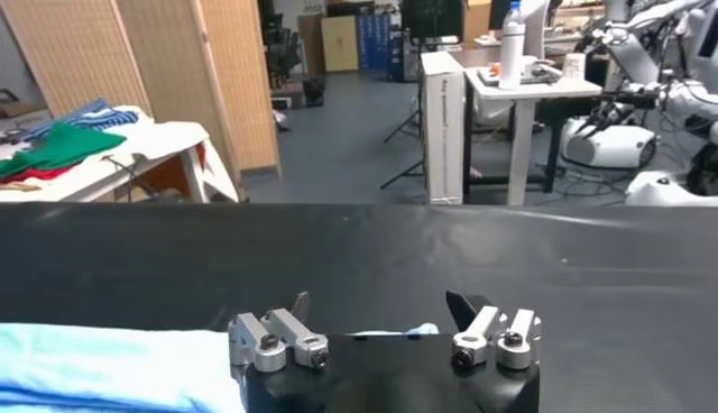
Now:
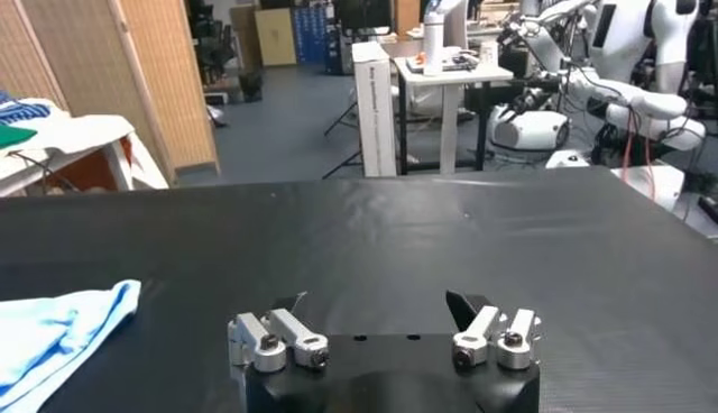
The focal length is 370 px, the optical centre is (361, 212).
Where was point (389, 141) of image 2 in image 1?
[458, 158]
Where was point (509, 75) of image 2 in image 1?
[597, 90]
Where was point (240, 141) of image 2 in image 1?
[302, 146]
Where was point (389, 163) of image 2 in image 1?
[456, 180]
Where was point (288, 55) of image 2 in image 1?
[351, 61]
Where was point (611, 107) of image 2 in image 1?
[716, 125]
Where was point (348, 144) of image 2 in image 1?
[408, 153]
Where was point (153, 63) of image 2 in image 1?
[227, 70]
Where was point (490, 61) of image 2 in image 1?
[576, 74]
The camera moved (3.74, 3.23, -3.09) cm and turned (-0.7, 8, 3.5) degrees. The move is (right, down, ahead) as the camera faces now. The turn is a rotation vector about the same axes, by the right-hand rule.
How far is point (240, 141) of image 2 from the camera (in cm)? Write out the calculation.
In image 1: (302, 146)
Lens distortion: small
Without the rotation = (302, 146) rotated by (0.7, -8, -3.5) degrees = (243, 144)
Shift in x = 243 - 240 = 3 px, too small to triangulate
Depth ~ 342.5 cm
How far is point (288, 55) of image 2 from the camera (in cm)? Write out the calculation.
In image 1: (351, 61)
Lens distortion: small
Without the rotation = (351, 61) rotated by (0.7, -8, -3.5) degrees = (289, 56)
Shift in x = 289 - 288 = 1 px, too small to triangulate
Depth ~ 728.0 cm
